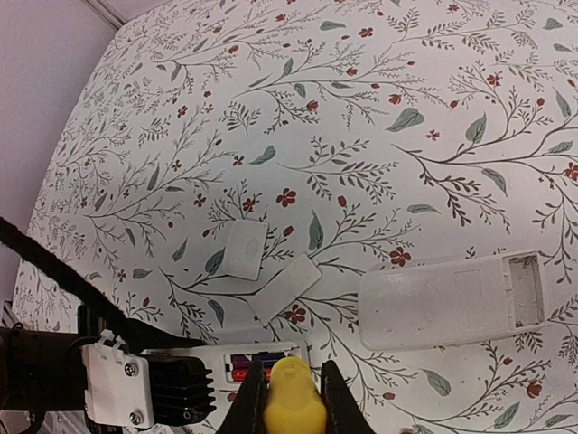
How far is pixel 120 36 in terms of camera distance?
56.2cm

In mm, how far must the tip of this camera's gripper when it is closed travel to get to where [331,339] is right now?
125

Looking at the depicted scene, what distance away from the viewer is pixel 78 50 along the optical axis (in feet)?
1.793

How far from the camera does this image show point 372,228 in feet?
0.733

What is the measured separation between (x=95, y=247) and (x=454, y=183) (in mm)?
408

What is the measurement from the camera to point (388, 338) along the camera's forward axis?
0.588 feet

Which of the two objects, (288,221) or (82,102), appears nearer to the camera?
(288,221)

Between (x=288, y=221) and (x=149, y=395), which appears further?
(x=288, y=221)

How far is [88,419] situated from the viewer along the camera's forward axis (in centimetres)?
14.7

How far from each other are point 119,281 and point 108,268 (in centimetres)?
2.9

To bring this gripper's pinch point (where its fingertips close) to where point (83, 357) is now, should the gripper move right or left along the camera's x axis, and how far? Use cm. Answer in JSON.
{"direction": "left", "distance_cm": 12.3}

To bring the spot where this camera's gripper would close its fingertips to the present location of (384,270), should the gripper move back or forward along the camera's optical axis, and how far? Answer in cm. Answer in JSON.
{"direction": "forward", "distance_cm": 10.3}

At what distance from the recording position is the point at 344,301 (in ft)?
0.706

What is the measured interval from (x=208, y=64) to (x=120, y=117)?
0.171 meters

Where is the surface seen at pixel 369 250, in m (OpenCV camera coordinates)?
(0.058, 0.026, 0.219)

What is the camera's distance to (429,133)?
0.745 ft

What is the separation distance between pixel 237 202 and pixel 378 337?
0.546ft

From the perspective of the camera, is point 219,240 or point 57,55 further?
point 57,55

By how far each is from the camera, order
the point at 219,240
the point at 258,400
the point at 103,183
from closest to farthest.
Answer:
the point at 258,400, the point at 219,240, the point at 103,183

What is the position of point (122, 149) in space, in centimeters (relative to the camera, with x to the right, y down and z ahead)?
(-23.6, -9.3, 38.4)

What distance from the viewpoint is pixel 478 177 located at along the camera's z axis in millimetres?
202

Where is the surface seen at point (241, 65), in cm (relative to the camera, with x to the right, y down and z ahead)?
(-5.8, -18.0, 33.8)

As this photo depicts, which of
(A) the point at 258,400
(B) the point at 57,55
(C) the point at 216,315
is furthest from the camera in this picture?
(B) the point at 57,55

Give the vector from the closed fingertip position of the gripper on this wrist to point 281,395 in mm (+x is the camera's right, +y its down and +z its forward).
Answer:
(-4, -5, -21)

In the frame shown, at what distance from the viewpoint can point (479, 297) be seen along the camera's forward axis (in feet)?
0.539

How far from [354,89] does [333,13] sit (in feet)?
0.432

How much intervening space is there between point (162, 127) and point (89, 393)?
0.318 m
